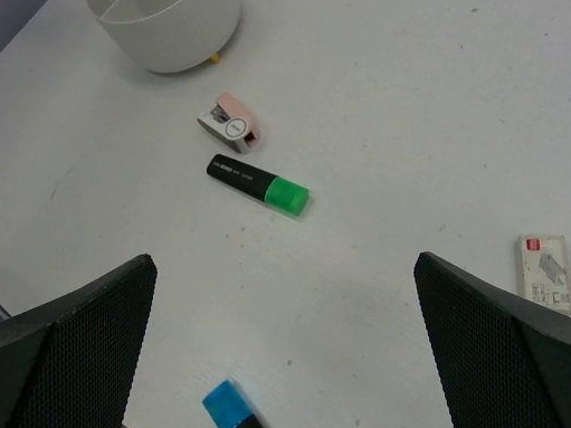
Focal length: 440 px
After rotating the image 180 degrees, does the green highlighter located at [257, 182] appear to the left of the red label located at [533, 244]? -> no
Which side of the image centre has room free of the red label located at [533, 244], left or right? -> left
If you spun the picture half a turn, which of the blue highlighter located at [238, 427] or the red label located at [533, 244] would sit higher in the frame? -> the blue highlighter
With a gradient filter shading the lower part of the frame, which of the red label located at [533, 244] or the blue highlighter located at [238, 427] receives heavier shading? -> the blue highlighter
